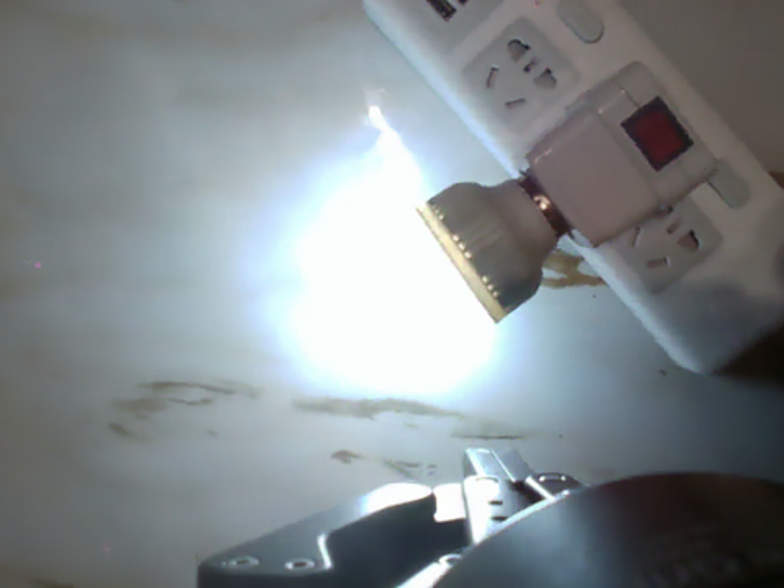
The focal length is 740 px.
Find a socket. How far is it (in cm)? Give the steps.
Pixel: (520, 75)
Opposite edges: (485, 112), (552, 45)
Size in pixels = √((552 - 485)² + (112 - 45)²) = 95 px
True size ≈ 3.5 cm
Depth = focal length · true size / size in pixels = 740 · 3.5 / 95 = 27.3 cm
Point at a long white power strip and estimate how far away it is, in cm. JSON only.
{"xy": [716, 270], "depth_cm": 28.9}
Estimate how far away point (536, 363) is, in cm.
33.0
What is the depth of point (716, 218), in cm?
28.7
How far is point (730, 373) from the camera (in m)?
0.323
